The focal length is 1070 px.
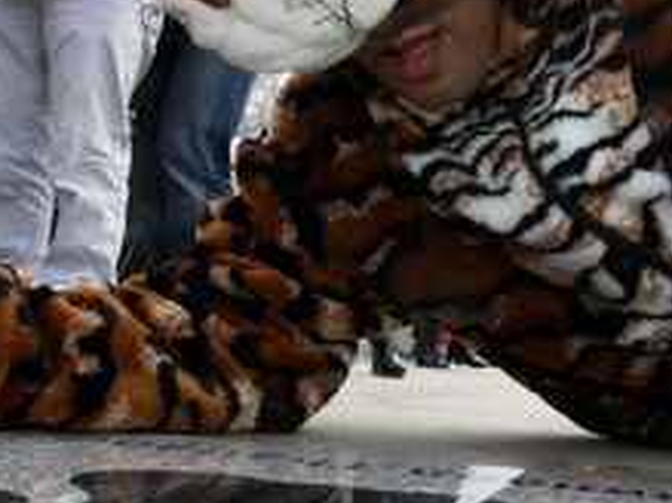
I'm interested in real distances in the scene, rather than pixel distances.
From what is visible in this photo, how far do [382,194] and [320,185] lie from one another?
0.10 meters

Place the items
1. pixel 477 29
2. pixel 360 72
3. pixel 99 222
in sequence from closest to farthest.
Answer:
pixel 477 29 < pixel 360 72 < pixel 99 222

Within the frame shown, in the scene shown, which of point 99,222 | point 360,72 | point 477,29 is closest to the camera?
point 477,29

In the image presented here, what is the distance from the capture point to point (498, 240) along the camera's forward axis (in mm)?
1375

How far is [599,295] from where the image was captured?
4.36ft

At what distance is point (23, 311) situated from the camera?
5.14ft

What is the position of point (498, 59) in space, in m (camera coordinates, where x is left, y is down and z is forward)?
(-0.19, -0.23, 1.24)

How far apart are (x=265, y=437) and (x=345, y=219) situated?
33 cm

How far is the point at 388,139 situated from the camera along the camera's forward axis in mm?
1417

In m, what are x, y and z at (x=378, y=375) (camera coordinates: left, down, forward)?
(-0.21, 0.54, 4.88)

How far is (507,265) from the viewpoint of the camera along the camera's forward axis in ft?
4.72

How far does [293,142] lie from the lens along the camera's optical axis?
5.26 feet

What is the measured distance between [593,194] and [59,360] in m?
0.75

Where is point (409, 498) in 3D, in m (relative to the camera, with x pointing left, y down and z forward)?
(-0.07, 0.23, 1.05)

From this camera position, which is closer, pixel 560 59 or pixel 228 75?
pixel 560 59

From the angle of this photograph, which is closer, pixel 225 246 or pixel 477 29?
pixel 477 29

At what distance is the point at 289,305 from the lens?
1675 millimetres

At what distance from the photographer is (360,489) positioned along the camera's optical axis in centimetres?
110

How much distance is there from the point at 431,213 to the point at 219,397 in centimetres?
39

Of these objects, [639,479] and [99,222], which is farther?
[99,222]

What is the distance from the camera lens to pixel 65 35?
263 centimetres

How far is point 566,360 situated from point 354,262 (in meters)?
0.33

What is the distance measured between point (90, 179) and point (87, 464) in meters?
1.46
